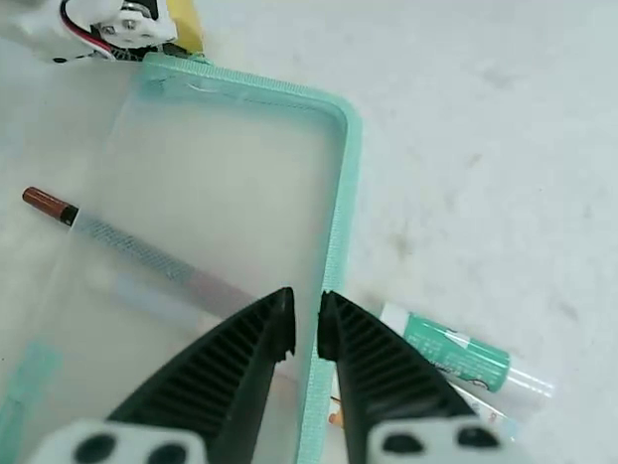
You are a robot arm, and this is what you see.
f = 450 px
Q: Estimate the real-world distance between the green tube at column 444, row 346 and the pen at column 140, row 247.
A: 15.6 cm
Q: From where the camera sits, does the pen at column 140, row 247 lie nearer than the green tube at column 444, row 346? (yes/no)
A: no
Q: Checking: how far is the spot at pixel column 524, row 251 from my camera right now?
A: 23.3 cm
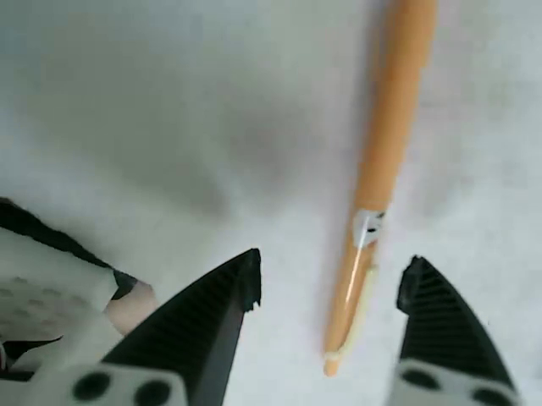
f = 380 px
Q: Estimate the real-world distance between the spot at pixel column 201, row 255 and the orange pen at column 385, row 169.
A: 7.7 cm
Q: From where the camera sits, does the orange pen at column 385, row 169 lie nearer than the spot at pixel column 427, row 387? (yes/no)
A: no
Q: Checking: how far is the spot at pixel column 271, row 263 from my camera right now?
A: 15.1 cm
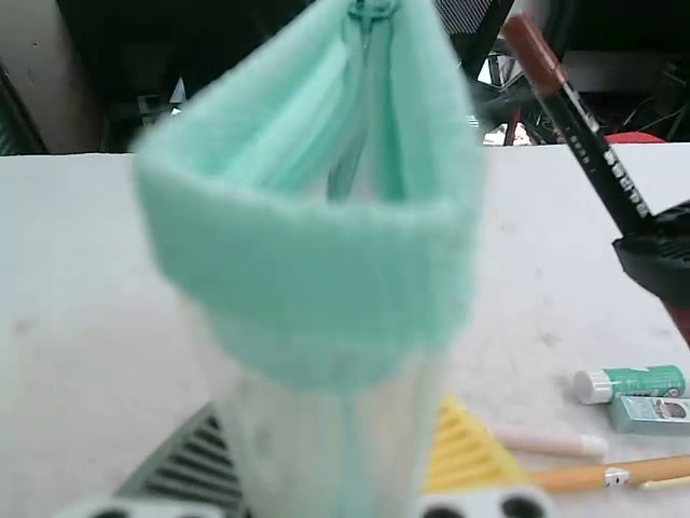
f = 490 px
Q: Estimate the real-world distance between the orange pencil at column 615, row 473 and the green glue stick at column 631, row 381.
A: 5.4 cm
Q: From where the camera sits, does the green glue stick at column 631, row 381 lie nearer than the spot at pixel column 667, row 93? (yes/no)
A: yes
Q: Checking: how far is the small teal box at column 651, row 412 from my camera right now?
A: 27.4 cm
